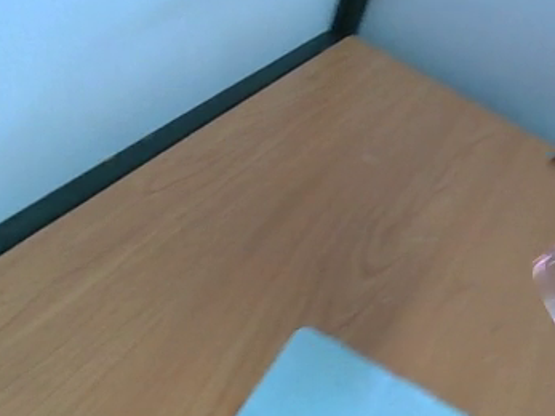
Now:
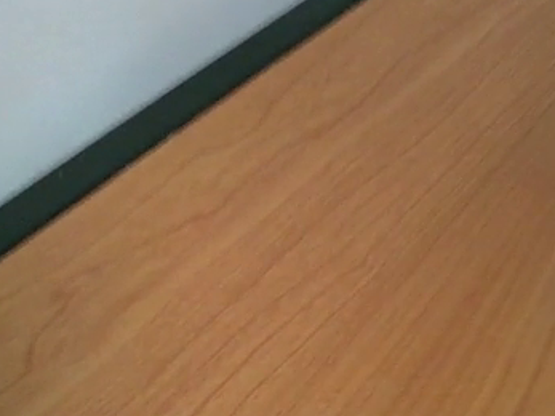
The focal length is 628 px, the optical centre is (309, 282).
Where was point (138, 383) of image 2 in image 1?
out of view
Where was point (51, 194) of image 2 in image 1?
out of view
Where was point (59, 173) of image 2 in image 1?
out of view
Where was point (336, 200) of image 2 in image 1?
out of view
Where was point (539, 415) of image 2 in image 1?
out of view
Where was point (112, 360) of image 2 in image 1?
out of view
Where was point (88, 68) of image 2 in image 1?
out of view
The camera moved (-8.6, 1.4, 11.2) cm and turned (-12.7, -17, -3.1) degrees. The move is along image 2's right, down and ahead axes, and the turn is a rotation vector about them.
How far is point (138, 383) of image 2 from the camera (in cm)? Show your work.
Same point in image 1: out of view, so can't triangulate
Estimated depth ≈ 21.4 cm
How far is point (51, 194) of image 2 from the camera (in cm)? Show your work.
Same point in image 1: out of view, so can't triangulate
Estimated depth ≈ 26.0 cm
